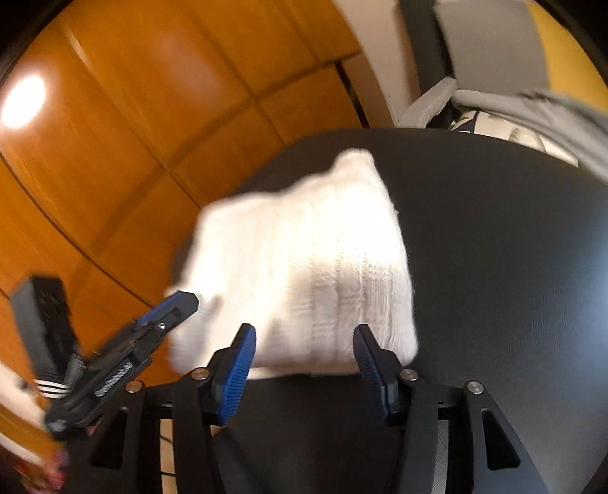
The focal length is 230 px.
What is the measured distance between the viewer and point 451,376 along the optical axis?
0.119 m

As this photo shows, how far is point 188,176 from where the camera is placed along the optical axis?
65.8 centimetres

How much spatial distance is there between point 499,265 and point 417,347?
0.100 metres

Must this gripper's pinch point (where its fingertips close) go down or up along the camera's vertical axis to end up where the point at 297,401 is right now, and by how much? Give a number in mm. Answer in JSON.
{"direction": "down", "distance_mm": 70}

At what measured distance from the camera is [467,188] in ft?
0.675

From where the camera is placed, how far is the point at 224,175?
2.392ft

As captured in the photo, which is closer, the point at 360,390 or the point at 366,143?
the point at 360,390

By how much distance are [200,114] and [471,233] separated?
78.4cm

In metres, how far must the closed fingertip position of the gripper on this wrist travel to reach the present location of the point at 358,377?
0.065

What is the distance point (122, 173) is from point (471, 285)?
2.710ft

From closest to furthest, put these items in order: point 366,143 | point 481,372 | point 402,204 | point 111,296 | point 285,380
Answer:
point 481,372
point 285,380
point 402,204
point 366,143
point 111,296

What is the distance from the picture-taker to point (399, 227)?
0.221m

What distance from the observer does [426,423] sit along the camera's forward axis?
4.9 cm

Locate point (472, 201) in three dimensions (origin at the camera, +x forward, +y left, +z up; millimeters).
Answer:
(193, -179, 69)

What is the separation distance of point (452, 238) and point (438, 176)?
107mm

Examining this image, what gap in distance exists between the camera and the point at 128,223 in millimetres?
587

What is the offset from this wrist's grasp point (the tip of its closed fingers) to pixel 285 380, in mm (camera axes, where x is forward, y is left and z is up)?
(51, 16, -59)

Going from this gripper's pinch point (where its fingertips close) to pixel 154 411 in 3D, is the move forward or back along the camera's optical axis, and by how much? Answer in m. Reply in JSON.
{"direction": "back", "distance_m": 0.072}

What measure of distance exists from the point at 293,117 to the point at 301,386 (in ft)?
2.932

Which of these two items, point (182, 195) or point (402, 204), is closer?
point (402, 204)

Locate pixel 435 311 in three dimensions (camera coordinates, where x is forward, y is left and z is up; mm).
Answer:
(155, -100, -33)

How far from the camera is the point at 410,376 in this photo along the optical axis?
7.1 cm

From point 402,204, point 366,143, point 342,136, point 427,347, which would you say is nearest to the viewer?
point 427,347

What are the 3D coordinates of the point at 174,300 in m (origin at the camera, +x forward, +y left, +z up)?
(0.163, 0.102, -0.027)

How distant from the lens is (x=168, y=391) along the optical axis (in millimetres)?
67

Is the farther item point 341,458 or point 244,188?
point 244,188

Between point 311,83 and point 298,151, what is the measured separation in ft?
1.743
